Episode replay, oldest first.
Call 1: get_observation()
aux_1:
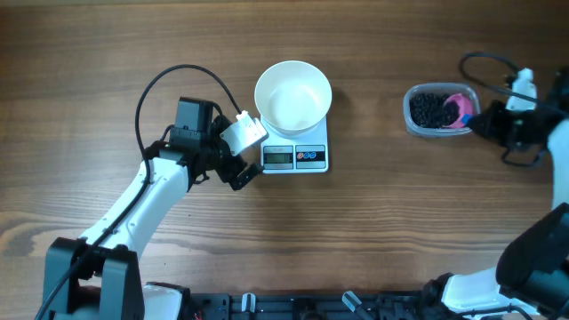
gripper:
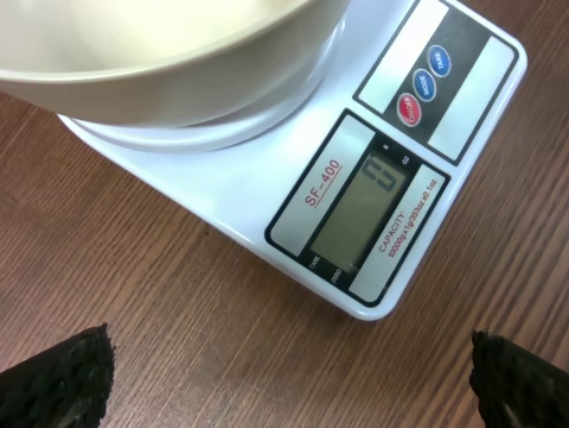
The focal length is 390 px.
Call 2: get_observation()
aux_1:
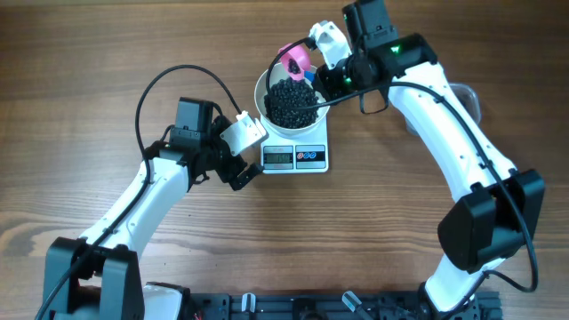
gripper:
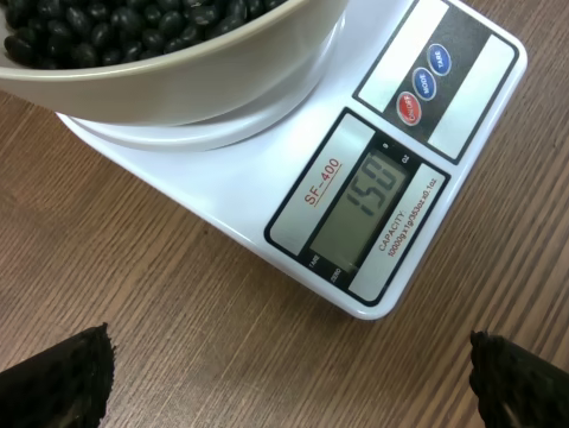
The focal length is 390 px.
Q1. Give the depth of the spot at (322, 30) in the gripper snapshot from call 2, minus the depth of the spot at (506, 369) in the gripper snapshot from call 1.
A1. 33 mm

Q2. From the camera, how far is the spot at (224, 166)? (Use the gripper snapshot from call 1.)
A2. ~164 mm

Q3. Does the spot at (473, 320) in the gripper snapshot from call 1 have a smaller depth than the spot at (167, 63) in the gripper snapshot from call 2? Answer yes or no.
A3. no

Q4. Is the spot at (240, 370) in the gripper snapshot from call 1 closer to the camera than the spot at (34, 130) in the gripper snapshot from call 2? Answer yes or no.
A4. yes

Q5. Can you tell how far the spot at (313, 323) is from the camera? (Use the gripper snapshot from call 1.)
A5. ~173 mm

